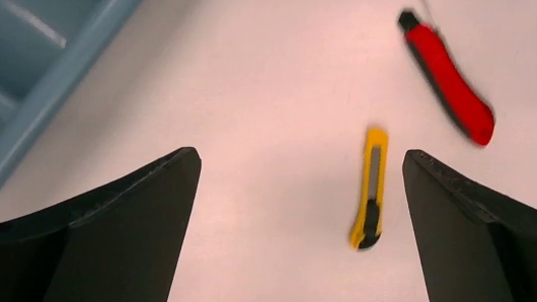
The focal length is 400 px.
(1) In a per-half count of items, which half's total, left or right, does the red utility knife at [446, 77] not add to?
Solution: Left.
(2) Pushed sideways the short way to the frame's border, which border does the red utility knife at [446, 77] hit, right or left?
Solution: Right.
